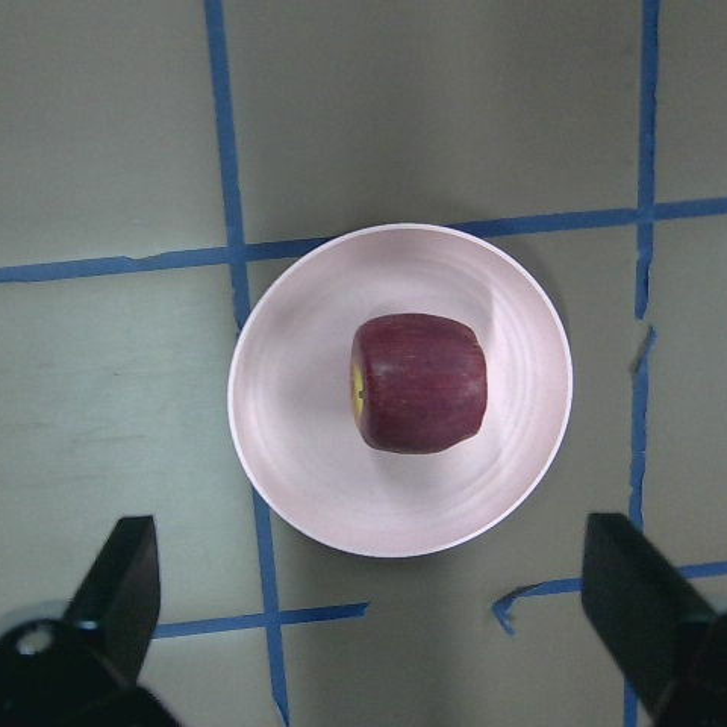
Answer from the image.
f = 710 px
Q: quick one: gripper goes right, does it move away from the apple? (Y/N)
A: N.
Q: In image coordinates, must the plate at x=358, y=499 move up or down to reach the apple?
A: Up.
